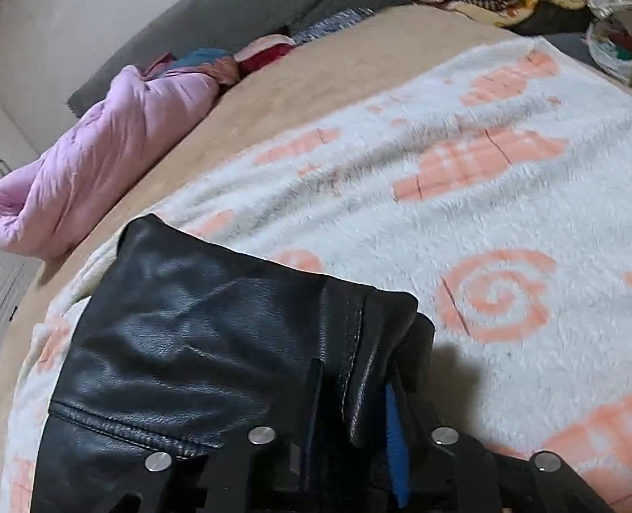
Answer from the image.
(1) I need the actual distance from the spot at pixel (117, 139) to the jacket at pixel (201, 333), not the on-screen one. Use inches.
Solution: 38.7 inches
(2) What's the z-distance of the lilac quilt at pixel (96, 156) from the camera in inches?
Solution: 32.7 inches
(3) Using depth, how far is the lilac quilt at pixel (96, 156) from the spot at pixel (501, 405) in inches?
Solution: 42.9 inches
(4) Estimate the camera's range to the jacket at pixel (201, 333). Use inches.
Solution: 5.9 inches
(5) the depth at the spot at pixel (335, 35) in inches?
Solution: 47.3 inches
